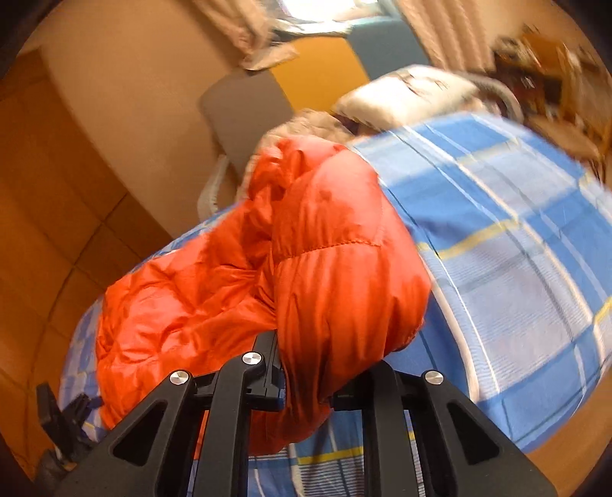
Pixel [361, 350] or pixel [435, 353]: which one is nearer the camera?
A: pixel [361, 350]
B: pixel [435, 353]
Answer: A
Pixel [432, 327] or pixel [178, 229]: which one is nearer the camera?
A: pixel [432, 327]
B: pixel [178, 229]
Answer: A
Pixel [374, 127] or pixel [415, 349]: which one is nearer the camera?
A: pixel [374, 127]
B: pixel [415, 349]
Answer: B
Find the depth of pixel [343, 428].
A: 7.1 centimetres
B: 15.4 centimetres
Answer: B
